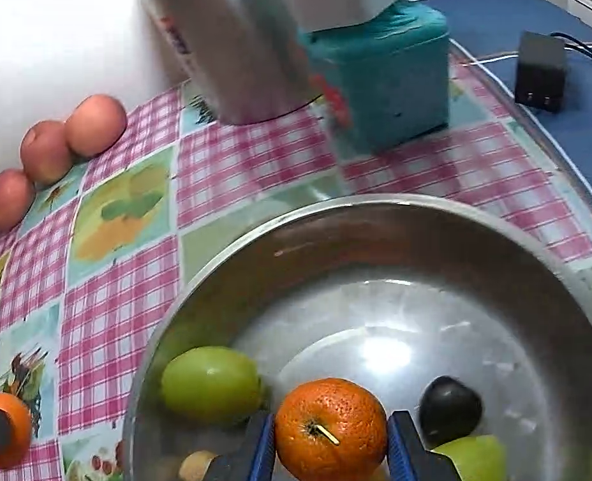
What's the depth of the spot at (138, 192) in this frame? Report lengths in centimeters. 32.9 cm
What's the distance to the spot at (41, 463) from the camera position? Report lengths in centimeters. 21.2 cm
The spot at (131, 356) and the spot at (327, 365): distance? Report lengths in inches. 5.2 in
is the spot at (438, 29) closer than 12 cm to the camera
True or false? false
